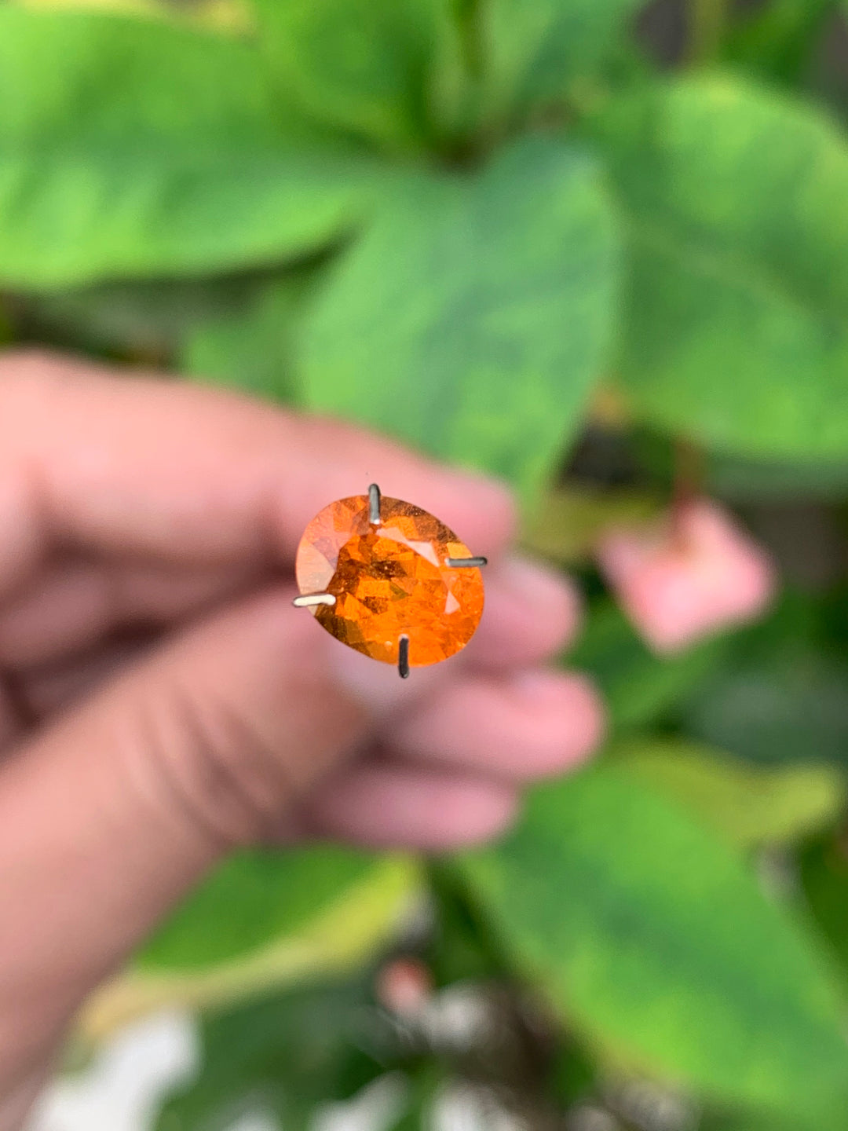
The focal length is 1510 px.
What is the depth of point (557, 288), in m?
0.134
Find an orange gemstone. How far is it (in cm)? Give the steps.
Location: (389, 581)
Edges: (308, 527), (473, 634)
Size in the image = sqrt((473 - 308)^2 + (634 - 527)^2) = 197 px
Physical size ≈ 1.3 cm
Distance from the camera = focal length * physical size / size in the image = 1510 * 1.3 / 197 = 10.0 cm
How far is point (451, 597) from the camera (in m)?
0.097
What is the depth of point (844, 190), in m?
0.140
